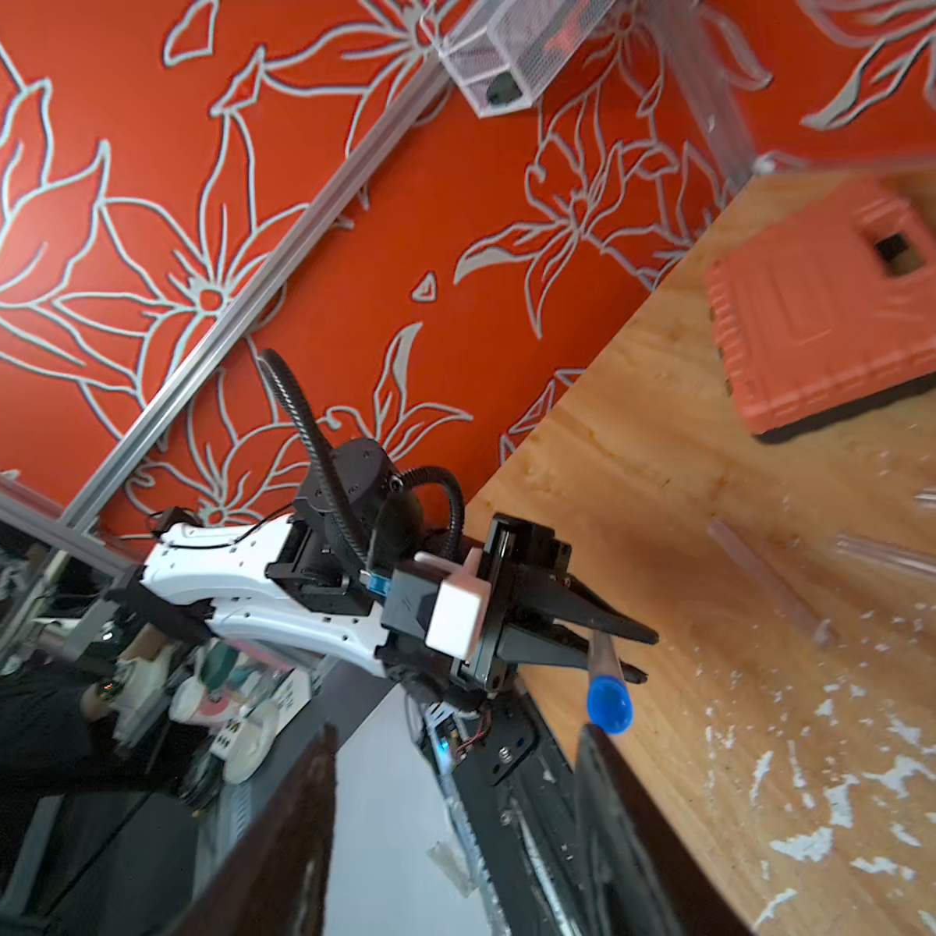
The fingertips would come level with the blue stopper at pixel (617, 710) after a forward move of 67 mm.
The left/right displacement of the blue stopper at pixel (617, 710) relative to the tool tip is 55 mm right.
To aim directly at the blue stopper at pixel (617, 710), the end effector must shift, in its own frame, down.
